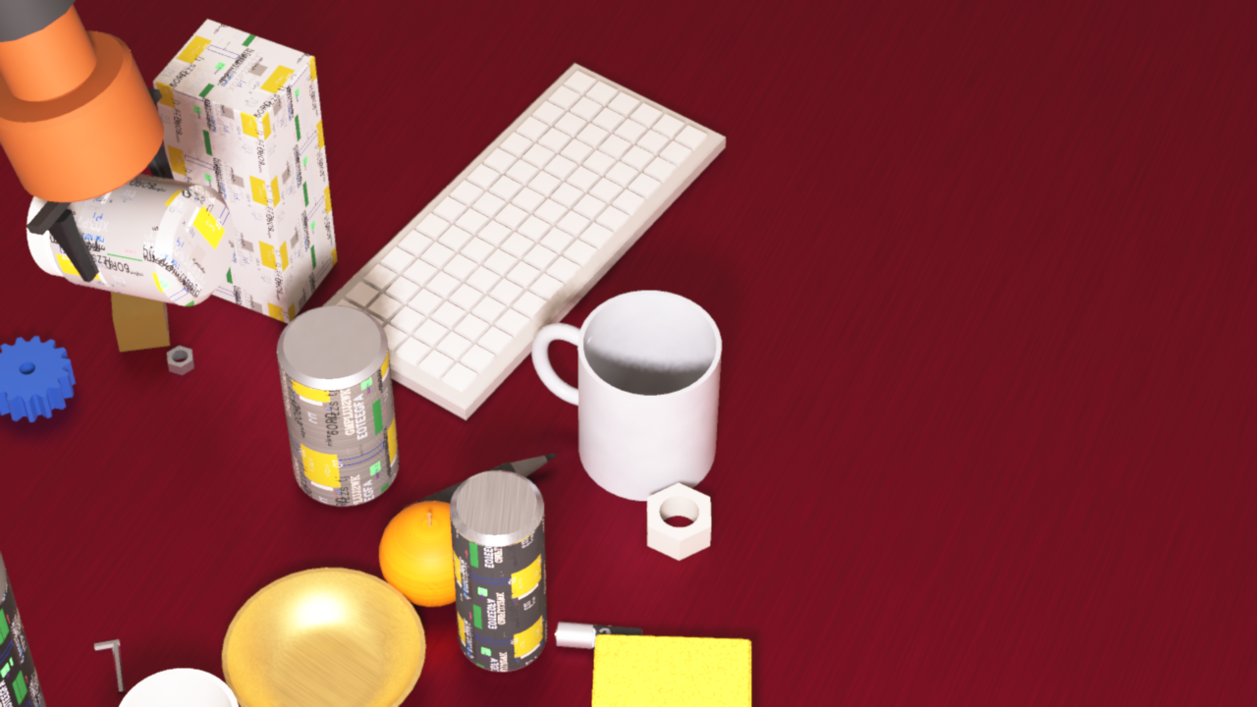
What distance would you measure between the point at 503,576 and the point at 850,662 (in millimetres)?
228

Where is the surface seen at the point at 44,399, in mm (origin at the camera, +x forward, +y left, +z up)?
(1651, 370, -29)

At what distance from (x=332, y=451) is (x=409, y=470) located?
3.10 inches

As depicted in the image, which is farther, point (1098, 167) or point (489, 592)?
point (1098, 167)

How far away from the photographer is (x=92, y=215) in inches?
53.64

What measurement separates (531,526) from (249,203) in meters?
0.328

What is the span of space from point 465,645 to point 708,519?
0.171 m

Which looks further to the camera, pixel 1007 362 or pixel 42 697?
pixel 1007 362

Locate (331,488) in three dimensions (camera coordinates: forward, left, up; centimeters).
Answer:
(160.4, 18.3, -8.3)

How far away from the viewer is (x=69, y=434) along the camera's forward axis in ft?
5.436

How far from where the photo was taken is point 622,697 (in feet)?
4.896

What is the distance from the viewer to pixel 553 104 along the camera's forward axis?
6.007 feet

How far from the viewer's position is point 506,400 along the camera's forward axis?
167.9 centimetres

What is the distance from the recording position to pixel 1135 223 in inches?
70.30

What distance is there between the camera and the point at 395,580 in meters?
1.544

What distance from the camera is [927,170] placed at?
1.817m

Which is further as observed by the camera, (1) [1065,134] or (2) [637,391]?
(1) [1065,134]
